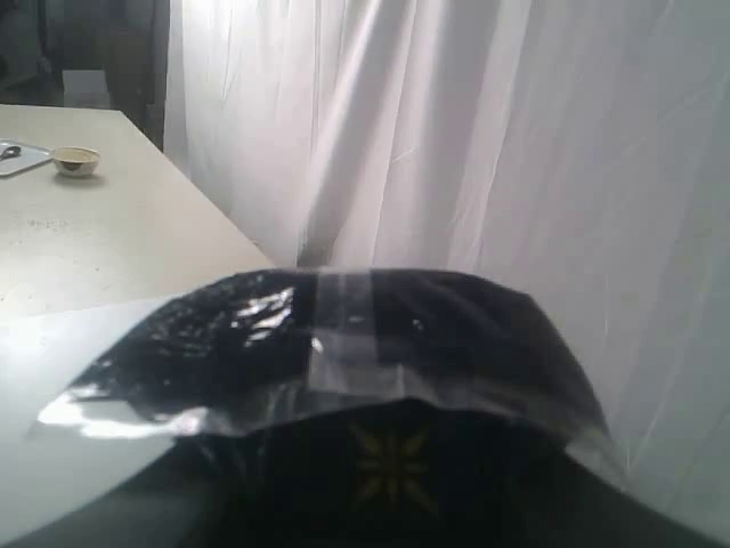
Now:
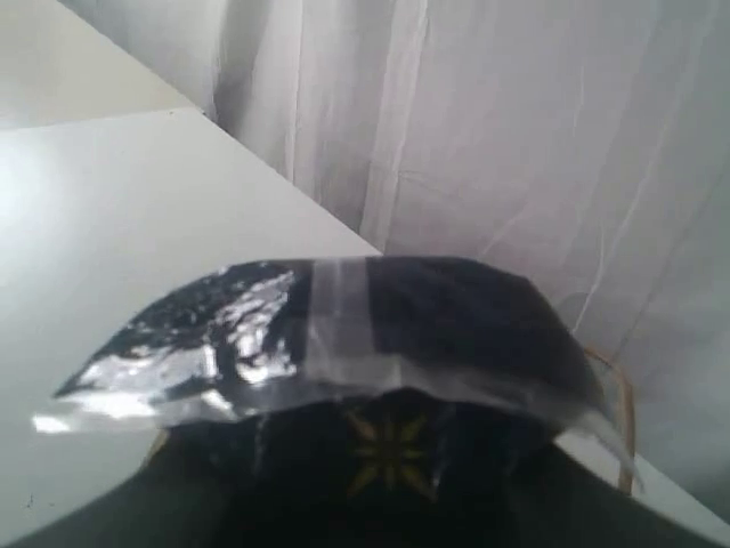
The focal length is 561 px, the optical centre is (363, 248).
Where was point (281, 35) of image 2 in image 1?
[359, 229]
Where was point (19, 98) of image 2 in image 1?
[148, 267]
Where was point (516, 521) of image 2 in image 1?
on the gripper
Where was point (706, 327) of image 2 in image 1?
out of view
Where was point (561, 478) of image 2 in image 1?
on the gripper
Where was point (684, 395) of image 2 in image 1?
out of view
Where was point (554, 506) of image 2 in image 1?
on the gripper
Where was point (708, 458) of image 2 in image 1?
out of view
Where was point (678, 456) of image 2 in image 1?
out of view
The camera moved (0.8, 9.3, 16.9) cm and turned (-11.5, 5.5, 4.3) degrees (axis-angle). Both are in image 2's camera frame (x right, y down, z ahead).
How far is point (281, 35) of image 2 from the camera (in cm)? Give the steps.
Match in image 1: (359, 229)
Lens distortion: small
With the camera's turn undone = (359, 229) rotated by (11.5, -5.5, -4.3) degrees = (298, 116)
Disparity in y = 116 - 35 = 81 px
Pixels from centre = 116 - 248 = -132 px
Depth = (focal length * move down - pixels from centre * move ahead) / disparity = (561 * 9.3 - (-132) * 16.9) / 81 = (5217.3 - (-2230.8)) / 81 = 7448.1 / 81 = 92.0 cm
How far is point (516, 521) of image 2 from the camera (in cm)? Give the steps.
Match in image 1: it moves with the camera, so can't triangulate
Depth by eye ≈ 7.0 cm
